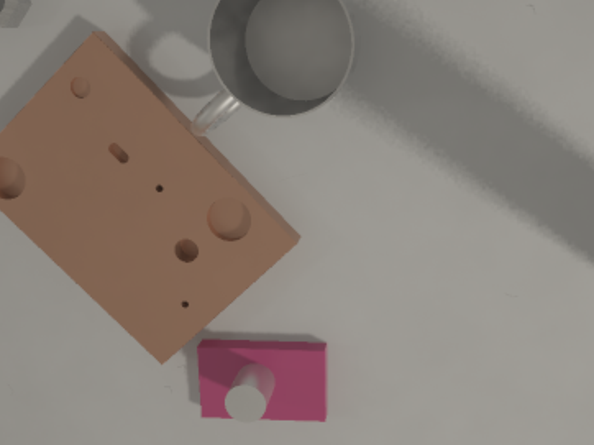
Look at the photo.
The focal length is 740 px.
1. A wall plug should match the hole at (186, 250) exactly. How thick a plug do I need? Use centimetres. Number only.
1.6
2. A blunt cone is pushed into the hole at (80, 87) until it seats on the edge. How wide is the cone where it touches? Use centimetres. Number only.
1.3
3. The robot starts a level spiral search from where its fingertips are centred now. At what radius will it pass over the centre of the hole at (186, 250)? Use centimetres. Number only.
15.2
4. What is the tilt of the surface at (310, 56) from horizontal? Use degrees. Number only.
0
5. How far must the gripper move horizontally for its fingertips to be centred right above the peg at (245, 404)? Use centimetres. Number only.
17.8
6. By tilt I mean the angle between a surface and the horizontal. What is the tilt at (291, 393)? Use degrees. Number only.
0
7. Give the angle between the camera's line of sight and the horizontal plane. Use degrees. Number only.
74
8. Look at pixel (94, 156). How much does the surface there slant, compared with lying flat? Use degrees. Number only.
0
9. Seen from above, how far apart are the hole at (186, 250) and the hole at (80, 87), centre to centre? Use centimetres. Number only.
12.0
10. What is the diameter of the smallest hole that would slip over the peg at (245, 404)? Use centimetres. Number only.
2.7
